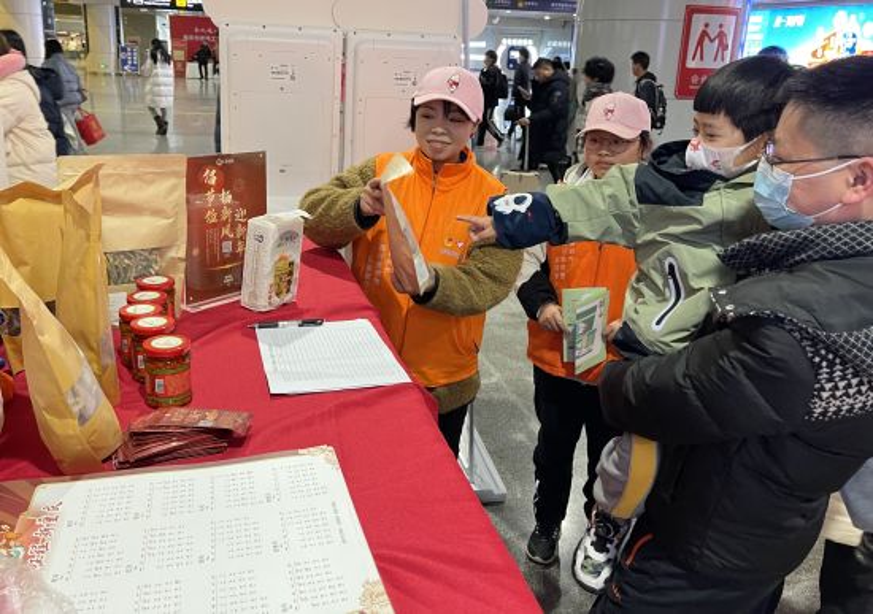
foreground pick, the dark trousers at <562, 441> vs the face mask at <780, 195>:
the face mask
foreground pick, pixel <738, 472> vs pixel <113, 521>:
pixel <113, 521>
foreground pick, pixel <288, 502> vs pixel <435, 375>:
pixel <288, 502>
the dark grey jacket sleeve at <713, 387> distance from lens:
172 cm
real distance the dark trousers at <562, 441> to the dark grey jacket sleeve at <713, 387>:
112 cm
